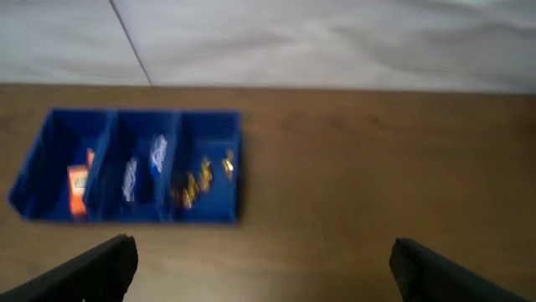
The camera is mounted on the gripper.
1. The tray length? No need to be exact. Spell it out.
twenty-nine centimetres
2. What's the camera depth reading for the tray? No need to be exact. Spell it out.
forty-one centimetres
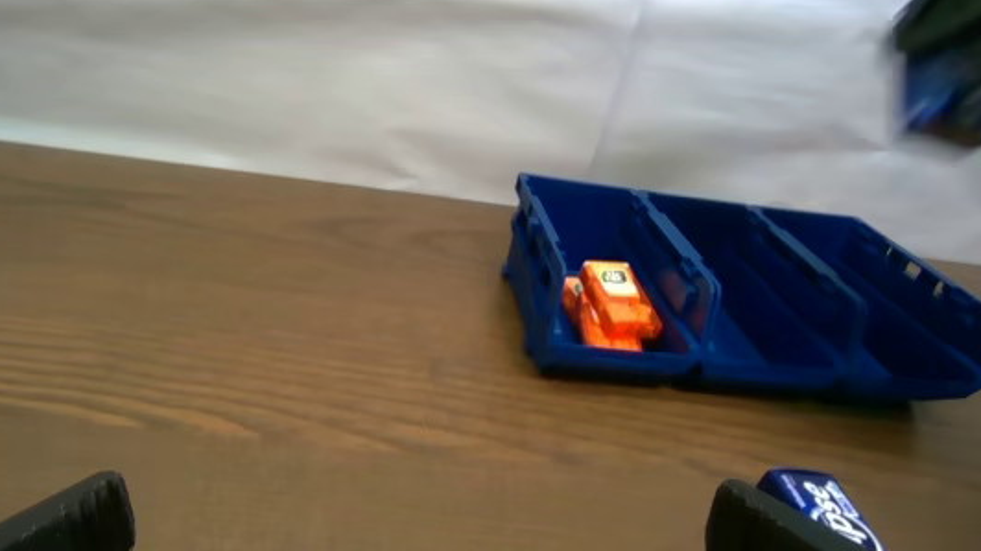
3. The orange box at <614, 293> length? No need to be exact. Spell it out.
six centimetres
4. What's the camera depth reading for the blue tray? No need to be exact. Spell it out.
forty-one centimetres
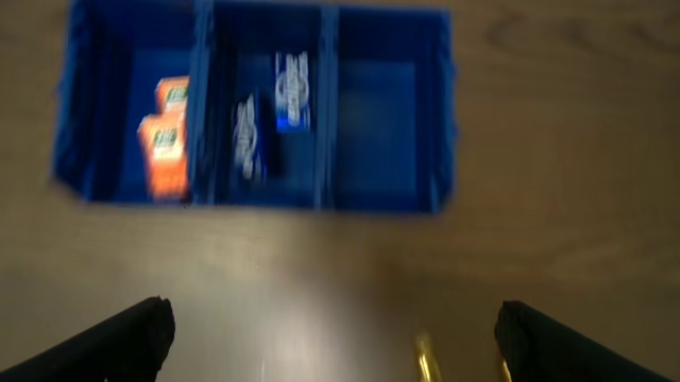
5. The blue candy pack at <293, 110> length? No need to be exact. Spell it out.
seven centimetres
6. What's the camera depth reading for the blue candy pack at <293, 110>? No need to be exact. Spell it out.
thirty-two centimetres
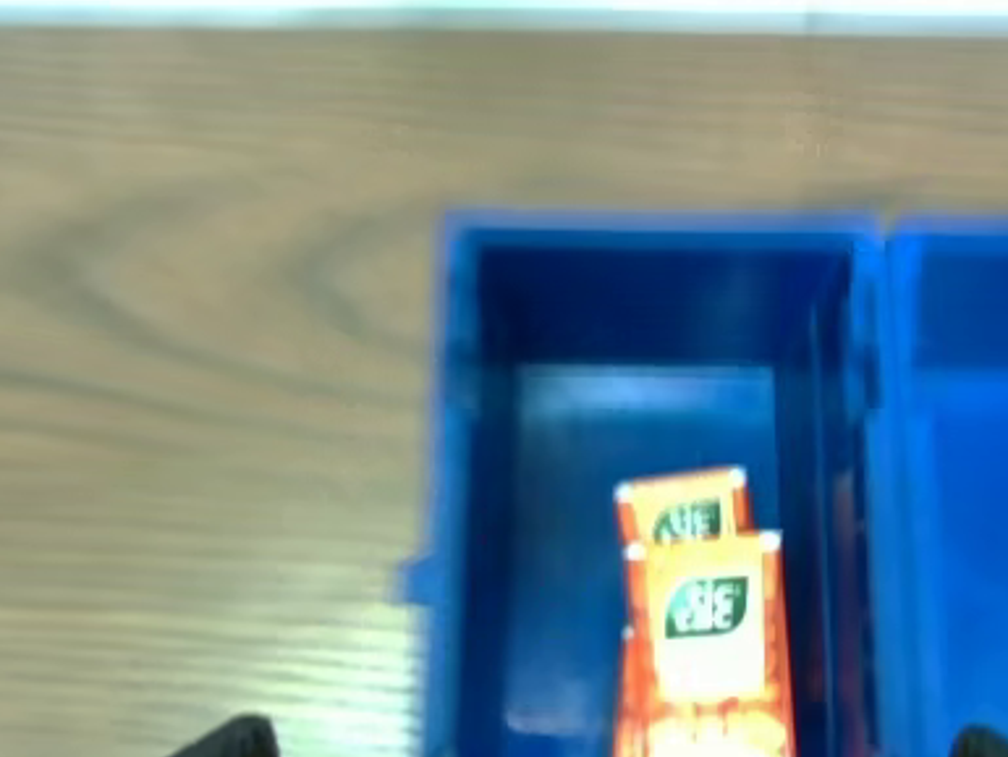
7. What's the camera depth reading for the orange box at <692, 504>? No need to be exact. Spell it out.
twenty-three centimetres
